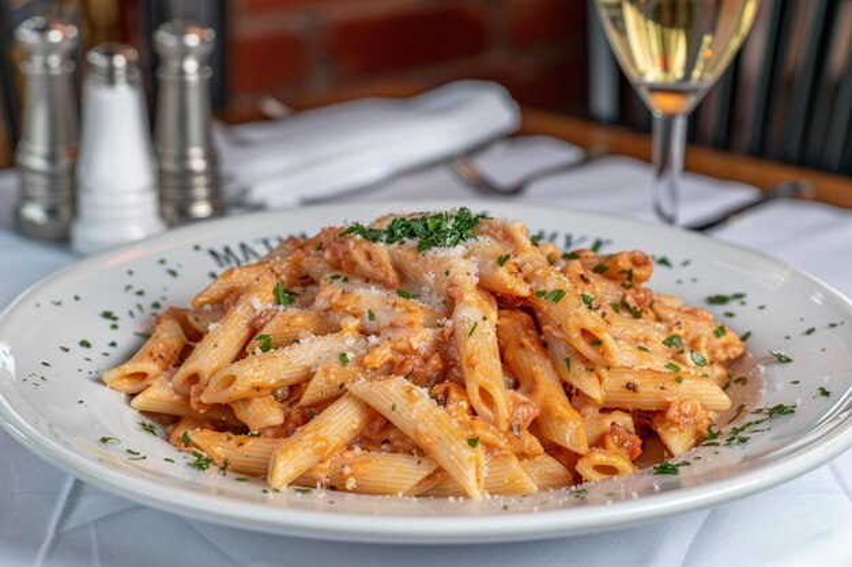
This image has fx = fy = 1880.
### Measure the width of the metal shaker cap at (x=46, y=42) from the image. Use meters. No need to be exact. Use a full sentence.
Side to side, the width of the metal shaker cap at (x=46, y=42) is about 0.03 meters.

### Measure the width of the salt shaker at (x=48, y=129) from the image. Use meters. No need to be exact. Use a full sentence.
Side to side, the width of the salt shaker at (x=48, y=129) is about 0.03 meters.

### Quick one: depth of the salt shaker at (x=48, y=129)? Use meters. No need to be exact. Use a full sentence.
From the lens, the salt shaker at (x=48, y=129) is about 1.09 meters away.

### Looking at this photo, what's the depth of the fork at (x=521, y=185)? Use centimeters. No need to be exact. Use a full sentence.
Relative to the camera, the fork at (x=521, y=185) sits at a depth of 119 centimeters.

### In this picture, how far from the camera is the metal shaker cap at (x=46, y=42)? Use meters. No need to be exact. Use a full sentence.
The camera sees the metal shaker cap at (x=46, y=42) at a depth of 1.06 meters.

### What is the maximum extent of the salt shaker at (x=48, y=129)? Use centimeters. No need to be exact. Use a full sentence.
Measured along its longest side, the salt shaker at (x=48, y=129) is about 13 centimeters.

